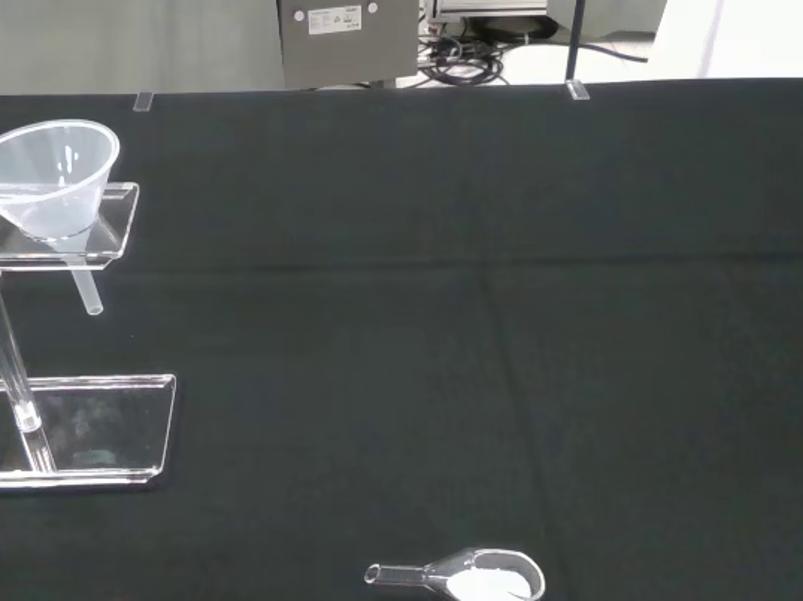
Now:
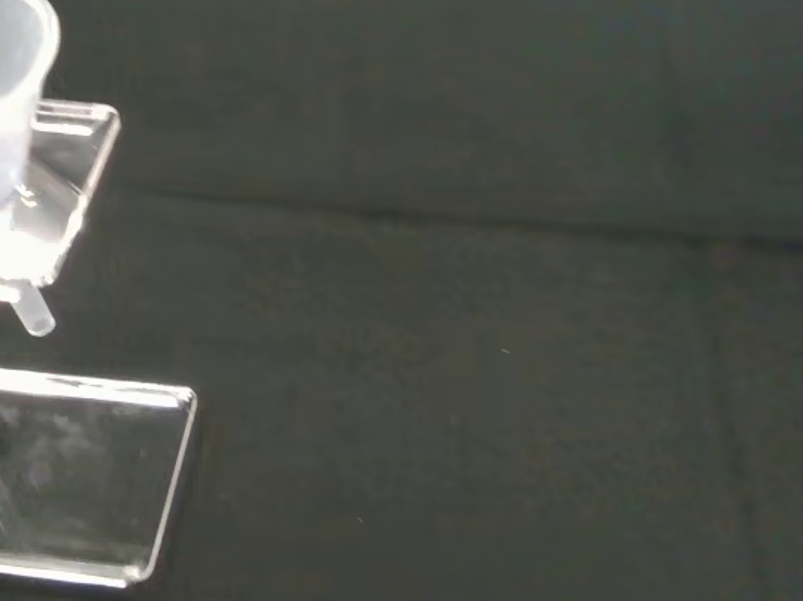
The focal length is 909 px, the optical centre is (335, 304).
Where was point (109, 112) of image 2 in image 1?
[133, 185]
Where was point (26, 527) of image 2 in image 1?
[77, 457]
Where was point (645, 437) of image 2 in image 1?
[457, 376]
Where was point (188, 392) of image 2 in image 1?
[171, 376]
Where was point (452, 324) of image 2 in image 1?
[336, 327]
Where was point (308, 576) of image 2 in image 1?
[257, 465]
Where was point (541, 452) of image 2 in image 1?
[395, 390]
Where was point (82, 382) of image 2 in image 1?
[100, 379]
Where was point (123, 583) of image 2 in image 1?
[143, 479]
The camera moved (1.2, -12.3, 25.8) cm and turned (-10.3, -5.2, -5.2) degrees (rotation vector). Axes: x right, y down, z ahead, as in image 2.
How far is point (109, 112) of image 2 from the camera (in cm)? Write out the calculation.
In image 1: (133, 185)
Lens distortion: small
Without the rotation = (133, 185) rotated by (10.3, 5.2, 5.2) degrees = (231, 1)
Disparity in x = 231 - 109 = 122 px
Pixels from centre = 231 - 335 = -104 px
Depth = (focal length × move right - pixels from centre × move ahead) / disparity = (909 × 1.2 - (-104) × 25.8) / 122 = (1090.8 - (-2683.2)) / 122 = 3774 / 122 = 30.9 cm
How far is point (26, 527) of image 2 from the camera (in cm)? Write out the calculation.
In image 1: (77, 457)
Lens distortion: small
Without the rotation = (77, 457) rotated by (10.3, 5.2, 5.2) degrees = (162, 271)
Disparity in y = 271 - 527 = -256 px
Pixels from centre = 271 - 304 = -33 px
Depth = (focal length × move down - pixels from centre × move ahead) / disparity = (909 × (-12.3) - (-33) × 25.8) / (-256) = (-11180.7 - (-851.4)) / (-256) = -10329.3 / (-256) = 40.3 cm
